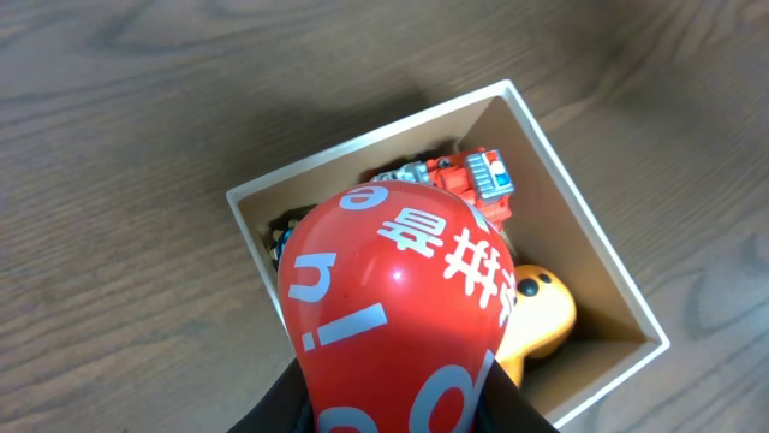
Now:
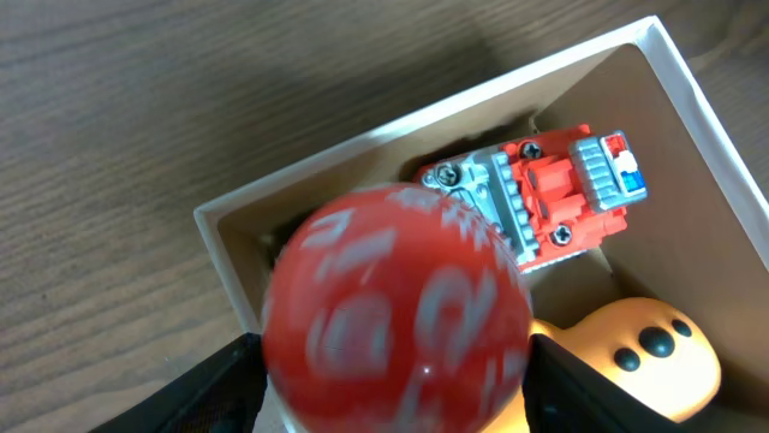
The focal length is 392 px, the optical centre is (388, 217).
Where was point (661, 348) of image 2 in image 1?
[530, 290]
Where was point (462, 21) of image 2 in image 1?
[405, 77]
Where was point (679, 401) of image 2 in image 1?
[544, 327]
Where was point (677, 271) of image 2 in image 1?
[546, 244]
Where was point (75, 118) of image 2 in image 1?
[120, 145]
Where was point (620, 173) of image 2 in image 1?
[494, 175]
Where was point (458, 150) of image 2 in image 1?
[397, 165]
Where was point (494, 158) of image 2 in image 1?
[417, 168]
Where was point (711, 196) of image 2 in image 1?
[550, 188]
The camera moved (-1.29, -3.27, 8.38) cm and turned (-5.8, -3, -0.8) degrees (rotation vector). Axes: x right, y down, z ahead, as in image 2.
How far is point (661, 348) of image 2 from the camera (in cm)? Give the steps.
Same point in image 1: (530, 290)
Lens distortion: small
Without the rotation = (530, 290) rotated by (5.8, 3, 0.8) degrees = (551, 253)
Disparity in x = 551 - 661 = -110 px
Pixels from centre = 551 - 388 = 163 px
Depth = (focal length × move right - pixels from centre × move ahead) / disparity = (392 × (-1.29) - 163 × 8.38) / (-110) = (-505.68 - 1365.94) / (-110) = -1871.62 / (-110) = 17.0 cm
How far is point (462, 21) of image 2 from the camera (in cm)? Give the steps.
Same point in image 1: (405, 77)
Lens distortion: small
Without the rotation = (405, 77) rotated by (5.8, 3, 0.8) degrees = (429, 30)
Disparity in x = 429 - 462 = -33 px
Pixels from centre = 429 - 388 = 41 px
Depth = (focal length × move right - pixels from centre × move ahead) / disparity = (392 × (-1.29) - 41 × 8.38) / (-33) = (-505.68 - 343.58) / (-33) = -849.26 / (-33) = 25.7 cm
